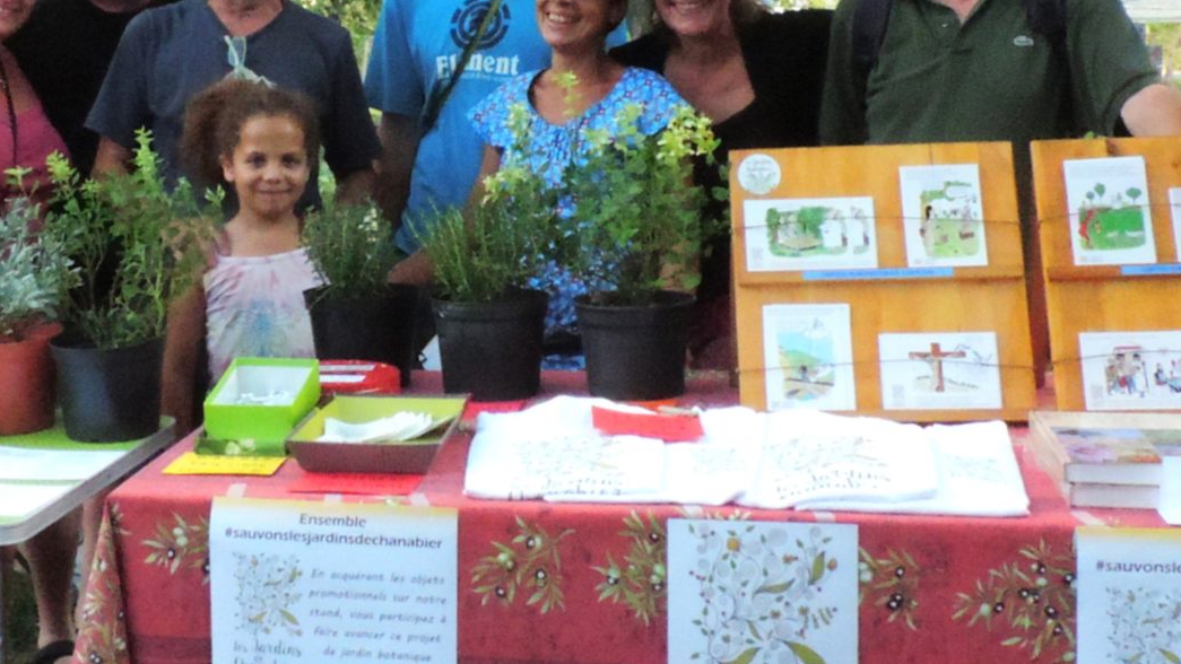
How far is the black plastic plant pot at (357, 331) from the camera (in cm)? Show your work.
Endpoints: (309, 313), (417, 313)
Actual span ≈ 17.3 cm
Span in the image = 417 − 309 = 108 px
Focal length ≈ 1420 px
Distance = focal length × actual span ÷ span in the image = 1420 × 17.3 ÷ 108 = 227.5 cm
